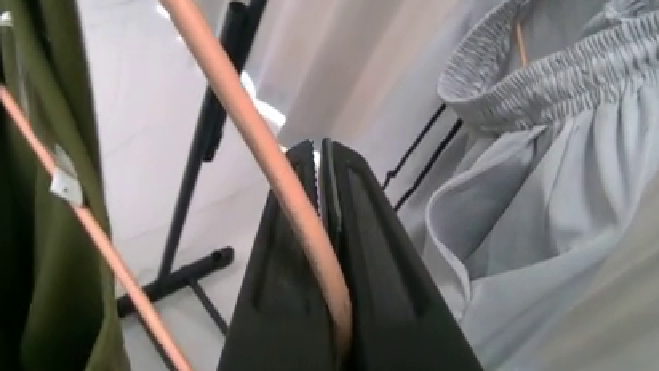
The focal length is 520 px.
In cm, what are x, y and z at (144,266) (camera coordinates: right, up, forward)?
(-43.4, -18.9, 117.8)

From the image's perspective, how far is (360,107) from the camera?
1450 millimetres

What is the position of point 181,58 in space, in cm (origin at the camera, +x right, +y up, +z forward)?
(-50.2, 43.1, 169.6)

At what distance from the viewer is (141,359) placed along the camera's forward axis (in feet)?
3.421

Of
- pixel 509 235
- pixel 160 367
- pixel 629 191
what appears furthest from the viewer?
pixel 160 367

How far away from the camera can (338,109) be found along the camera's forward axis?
4.968 feet

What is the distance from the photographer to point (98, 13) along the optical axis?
1.684 metres

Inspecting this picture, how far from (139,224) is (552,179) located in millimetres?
1104

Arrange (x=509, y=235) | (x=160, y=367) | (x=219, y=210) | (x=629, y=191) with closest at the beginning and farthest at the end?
1. (x=629, y=191)
2. (x=509, y=235)
3. (x=160, y=367)
4. (x=219, y=210)

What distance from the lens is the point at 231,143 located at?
1.533 meters

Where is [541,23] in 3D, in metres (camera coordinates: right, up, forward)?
(0.189, 0.147, 0.482)

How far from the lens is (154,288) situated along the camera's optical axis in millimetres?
1109

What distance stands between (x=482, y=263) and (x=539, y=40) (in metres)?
0.231

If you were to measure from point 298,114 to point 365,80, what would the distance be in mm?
231

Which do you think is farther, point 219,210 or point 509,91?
point 219,210

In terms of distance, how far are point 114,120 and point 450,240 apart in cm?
127.0

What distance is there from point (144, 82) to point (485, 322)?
4.778 feet

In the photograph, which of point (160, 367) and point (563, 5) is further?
point (160, 367)

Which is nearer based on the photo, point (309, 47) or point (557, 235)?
point (557, 235)

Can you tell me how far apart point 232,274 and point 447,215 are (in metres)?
0.962

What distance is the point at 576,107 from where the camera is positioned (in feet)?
1.063

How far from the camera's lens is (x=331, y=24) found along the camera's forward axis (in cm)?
133.7

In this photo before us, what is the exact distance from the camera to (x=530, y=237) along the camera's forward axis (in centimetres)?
33.3
